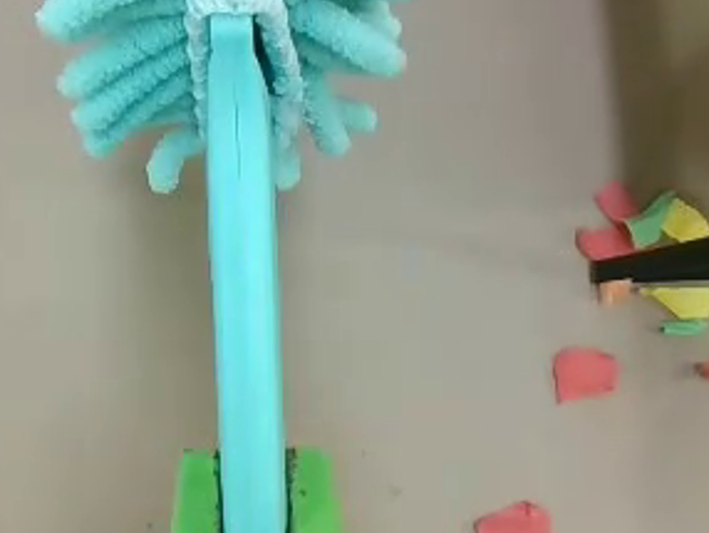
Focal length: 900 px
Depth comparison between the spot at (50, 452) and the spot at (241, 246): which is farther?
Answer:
the spot at (50, 452)
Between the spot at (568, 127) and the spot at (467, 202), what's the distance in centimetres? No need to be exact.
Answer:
about 7 centimetres
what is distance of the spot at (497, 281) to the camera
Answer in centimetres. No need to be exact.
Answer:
about 43 centimetres
